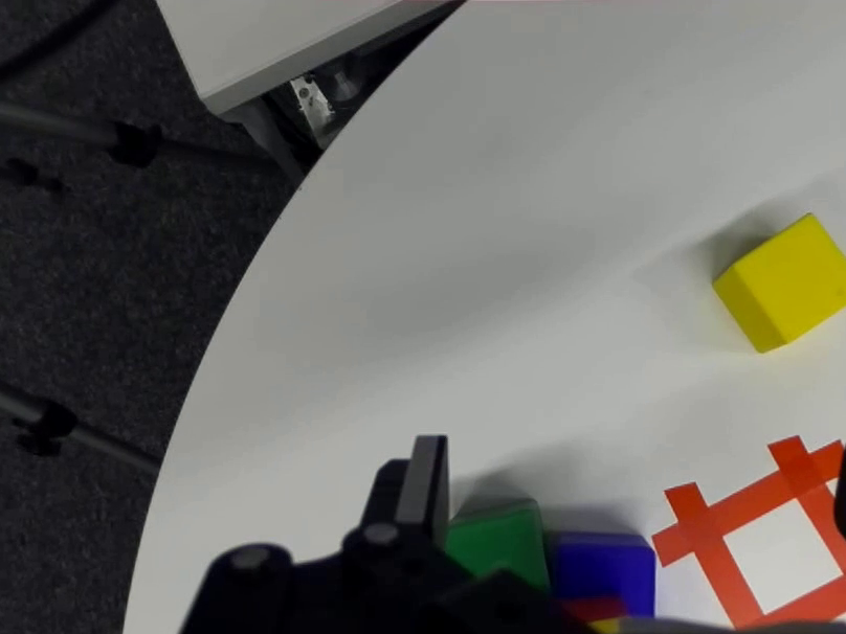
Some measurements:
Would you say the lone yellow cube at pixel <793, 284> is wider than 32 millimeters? Yes.
